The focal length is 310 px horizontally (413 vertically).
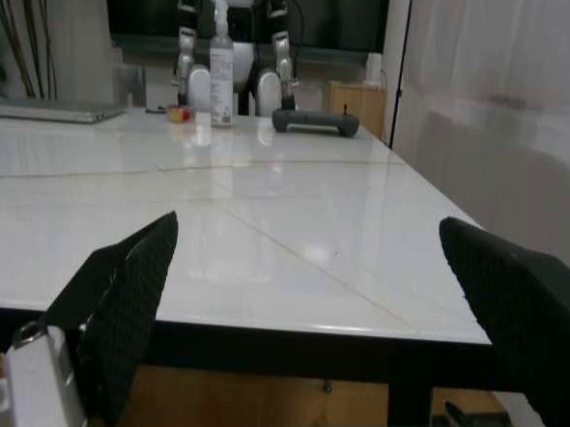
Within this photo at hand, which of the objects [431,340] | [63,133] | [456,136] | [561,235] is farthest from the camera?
[456,136]

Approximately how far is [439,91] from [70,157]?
163.3cm

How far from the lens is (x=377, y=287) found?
0.267 meters

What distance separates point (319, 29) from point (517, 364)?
240.6 centimetres

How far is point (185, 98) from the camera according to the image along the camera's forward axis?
110.3 cm

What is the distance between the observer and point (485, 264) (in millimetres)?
103

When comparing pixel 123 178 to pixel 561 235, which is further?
pixel 561 235

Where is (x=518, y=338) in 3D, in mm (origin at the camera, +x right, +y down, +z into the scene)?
(69, 28, 93)

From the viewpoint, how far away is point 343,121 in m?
0.771

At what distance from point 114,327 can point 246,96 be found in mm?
1120

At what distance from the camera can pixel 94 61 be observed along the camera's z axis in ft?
8.260

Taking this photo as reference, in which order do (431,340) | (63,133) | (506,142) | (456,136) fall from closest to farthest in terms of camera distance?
(431,340) < (63,133) < (506,142) < (456,136)

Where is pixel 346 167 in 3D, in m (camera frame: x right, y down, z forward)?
(0.109, -0.061, 0.563)

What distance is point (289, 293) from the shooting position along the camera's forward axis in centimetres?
25.1

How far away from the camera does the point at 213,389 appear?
1.207m

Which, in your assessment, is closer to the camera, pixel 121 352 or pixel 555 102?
pixel 121 352

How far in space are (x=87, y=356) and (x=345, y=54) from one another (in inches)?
96.40

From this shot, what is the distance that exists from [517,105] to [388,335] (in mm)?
1171

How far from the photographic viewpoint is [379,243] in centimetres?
33.3

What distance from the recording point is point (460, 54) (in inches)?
55.99

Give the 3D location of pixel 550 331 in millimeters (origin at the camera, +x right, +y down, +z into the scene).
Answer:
(68, 23, 81)

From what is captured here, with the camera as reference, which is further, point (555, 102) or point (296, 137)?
point (555, 102)

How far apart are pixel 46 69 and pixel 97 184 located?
2.780m
